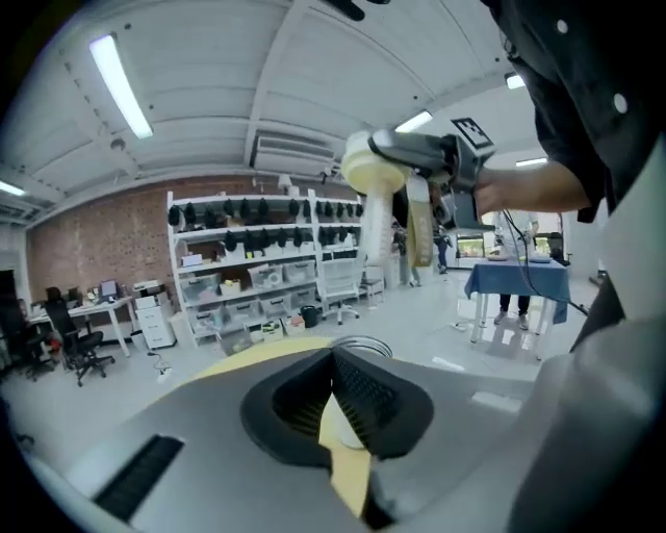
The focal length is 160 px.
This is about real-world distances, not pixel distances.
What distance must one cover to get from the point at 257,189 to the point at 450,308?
12.372 ft

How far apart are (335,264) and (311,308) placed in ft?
2.388

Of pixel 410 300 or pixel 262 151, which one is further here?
pixel 410 300

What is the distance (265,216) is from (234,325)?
1.551 m

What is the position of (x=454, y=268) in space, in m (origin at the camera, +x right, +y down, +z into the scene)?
(4.328, -0.019, 4.815)

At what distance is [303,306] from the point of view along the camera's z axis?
2.266 m

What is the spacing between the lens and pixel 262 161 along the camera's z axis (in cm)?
213.5

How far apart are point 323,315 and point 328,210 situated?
5.590ft

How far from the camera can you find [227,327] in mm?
1795

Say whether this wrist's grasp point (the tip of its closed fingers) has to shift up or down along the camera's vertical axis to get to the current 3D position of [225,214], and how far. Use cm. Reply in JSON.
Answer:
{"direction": "up", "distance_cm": 75.3}

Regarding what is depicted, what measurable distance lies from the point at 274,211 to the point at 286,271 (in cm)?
111.3

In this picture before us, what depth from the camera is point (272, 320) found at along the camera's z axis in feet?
6.777

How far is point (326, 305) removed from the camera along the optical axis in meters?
2.533

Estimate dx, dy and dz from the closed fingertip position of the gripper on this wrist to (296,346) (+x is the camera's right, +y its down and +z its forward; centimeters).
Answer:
(-12.7, 20.1, 37.0)

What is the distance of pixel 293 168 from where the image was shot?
2523 millimetres

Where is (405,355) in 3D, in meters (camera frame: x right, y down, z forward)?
(0.704, 0.843, 1.339)

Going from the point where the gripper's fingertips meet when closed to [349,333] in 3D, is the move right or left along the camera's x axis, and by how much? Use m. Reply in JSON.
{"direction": "right", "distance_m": 0.199}

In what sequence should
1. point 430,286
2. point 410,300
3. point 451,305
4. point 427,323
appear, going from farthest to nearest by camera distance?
point 430,286 > point 410,300 > point 451,305 > point 427,323

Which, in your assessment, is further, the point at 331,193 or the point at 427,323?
the point at 331,193

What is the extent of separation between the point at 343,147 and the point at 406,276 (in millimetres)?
3394

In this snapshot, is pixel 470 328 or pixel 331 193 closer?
pixel 470 328

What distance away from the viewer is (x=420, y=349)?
1.373 metres

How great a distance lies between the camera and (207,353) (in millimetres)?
1483

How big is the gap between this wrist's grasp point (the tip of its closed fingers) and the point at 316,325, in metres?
2.222

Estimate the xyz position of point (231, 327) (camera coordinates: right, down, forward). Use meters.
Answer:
(-1.332, 0.778, 1.809)

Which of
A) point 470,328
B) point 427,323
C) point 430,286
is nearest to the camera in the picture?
point 470,328

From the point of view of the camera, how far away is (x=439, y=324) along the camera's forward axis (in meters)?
1.746
